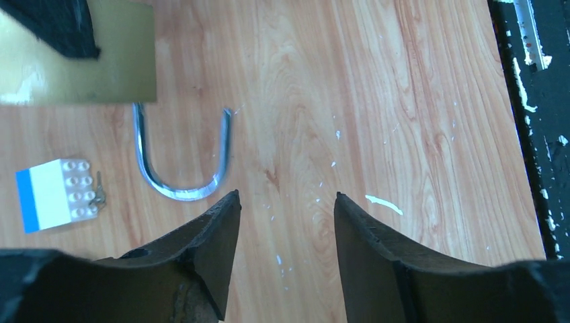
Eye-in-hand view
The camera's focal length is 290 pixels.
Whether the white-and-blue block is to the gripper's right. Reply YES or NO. NO
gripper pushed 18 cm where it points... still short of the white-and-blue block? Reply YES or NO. NO
